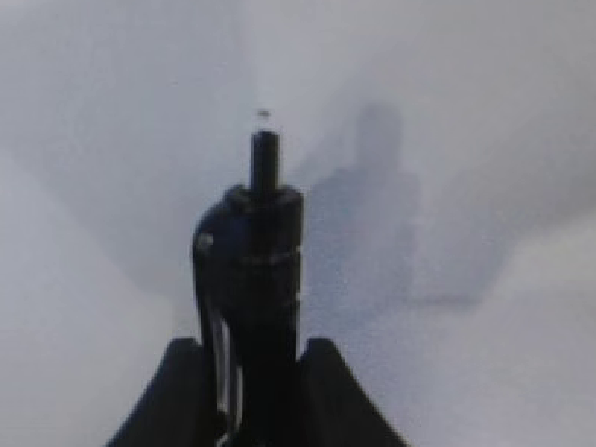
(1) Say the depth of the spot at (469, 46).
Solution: 12.2 cm
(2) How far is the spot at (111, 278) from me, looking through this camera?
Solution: 13.5 cm
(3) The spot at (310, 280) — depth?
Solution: 13.6 cm
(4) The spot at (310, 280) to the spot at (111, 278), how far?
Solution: 3.6 cm
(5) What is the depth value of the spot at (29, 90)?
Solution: 12.3 cm
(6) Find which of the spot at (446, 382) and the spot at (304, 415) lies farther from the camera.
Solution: the spot at (446, 382)
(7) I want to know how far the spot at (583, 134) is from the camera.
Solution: 12.7 cm
